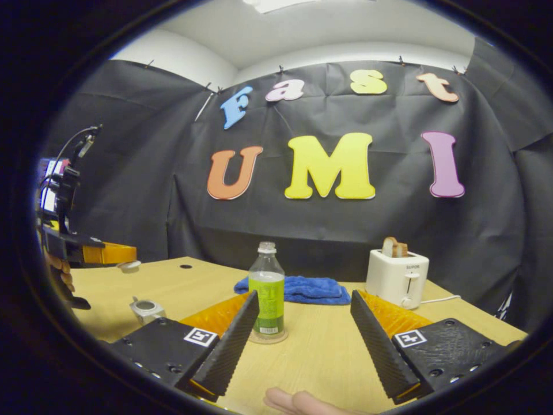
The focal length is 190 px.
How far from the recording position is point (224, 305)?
0.115 m

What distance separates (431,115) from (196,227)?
4.442ft

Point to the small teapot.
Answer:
(146, 311)

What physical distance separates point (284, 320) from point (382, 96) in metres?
1.058

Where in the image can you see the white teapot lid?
(128, 266)

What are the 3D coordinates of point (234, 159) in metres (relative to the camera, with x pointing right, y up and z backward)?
(-0.234, 0.293, -0.958)

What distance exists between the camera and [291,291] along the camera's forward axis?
467 millimetres

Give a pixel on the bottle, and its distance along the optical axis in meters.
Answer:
(267, 294), 0.254 meters

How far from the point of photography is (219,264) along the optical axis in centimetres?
87.5

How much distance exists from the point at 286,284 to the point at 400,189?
1.733 feet

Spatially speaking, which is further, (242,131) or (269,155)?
(242,131)

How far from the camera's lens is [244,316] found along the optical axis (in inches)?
4.15

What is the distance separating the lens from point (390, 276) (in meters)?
0.325

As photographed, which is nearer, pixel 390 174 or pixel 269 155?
pixel 390 174

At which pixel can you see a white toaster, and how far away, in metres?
[397, 278], 0.314 metres

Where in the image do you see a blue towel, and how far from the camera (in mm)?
(298,287), 481 mm

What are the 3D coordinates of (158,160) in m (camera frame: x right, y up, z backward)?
(-0.852, 0.371, -1.066)

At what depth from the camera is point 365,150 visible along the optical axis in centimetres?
61.8

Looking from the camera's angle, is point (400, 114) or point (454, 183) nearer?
point (454, 183)

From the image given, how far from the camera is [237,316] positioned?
100 mm

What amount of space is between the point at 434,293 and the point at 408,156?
55.1 cm

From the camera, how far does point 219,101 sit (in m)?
1.253

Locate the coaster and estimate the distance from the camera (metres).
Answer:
(267, 338), 0.251 metres
